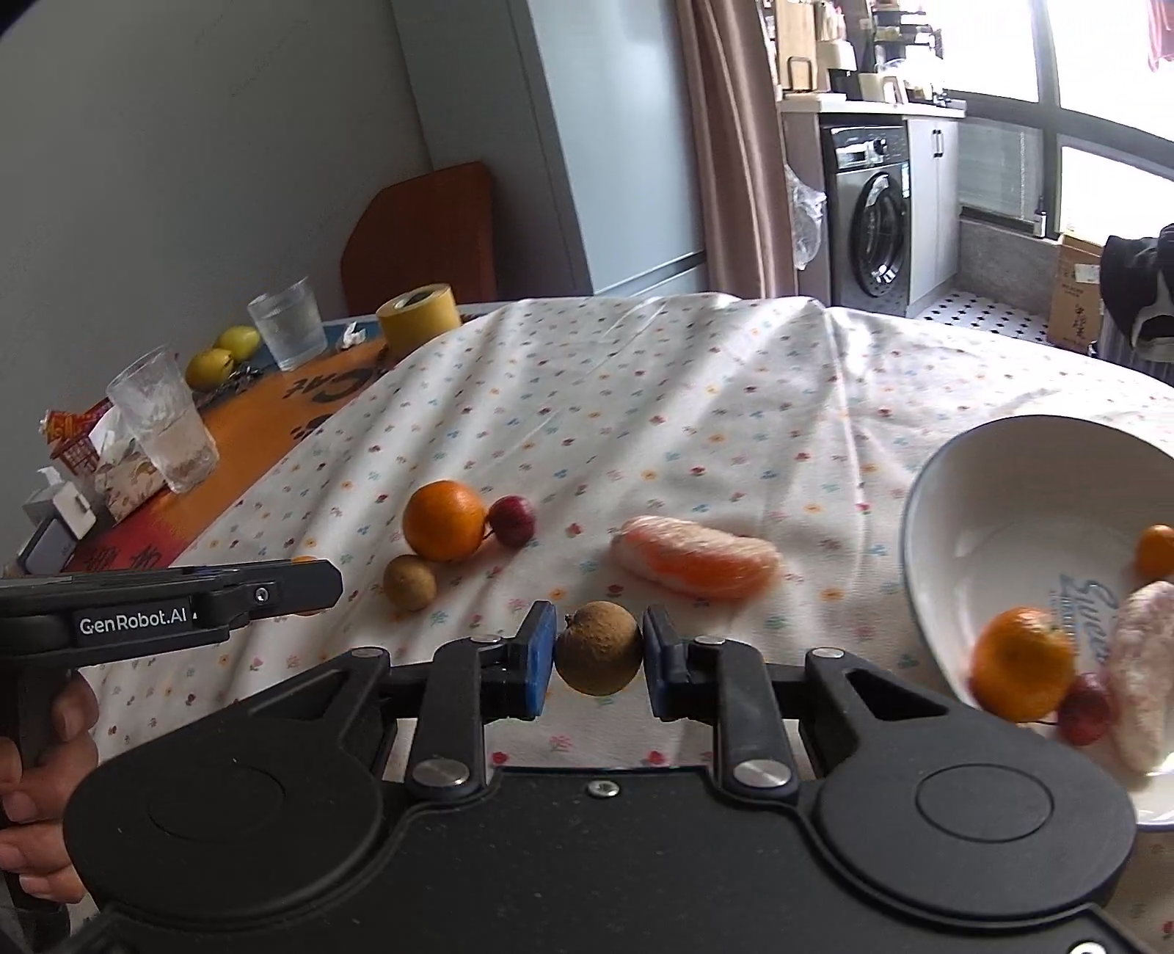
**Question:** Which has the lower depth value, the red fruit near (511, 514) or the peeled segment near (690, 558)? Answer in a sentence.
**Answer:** In this photo, of the red fruit near (511, 514) and the peeled segment near (690, 558), the one closer to the camera is the peeled segment.

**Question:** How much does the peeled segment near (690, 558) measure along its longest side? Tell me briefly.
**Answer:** The estimated length of the peeled segment near (690, 558) is 7.2cm.

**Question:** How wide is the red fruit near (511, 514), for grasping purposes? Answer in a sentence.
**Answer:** The real width of the red fruit near (511, 514) is roughly 2.3cm.

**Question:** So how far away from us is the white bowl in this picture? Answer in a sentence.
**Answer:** The image puts the white bowl at a depth of 20.1cm.

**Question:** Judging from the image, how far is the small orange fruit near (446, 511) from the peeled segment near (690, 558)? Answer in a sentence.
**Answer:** The distance from the small orange fruit near (446, 511) to the peeled segment near (690, 558) is 11.3cm.

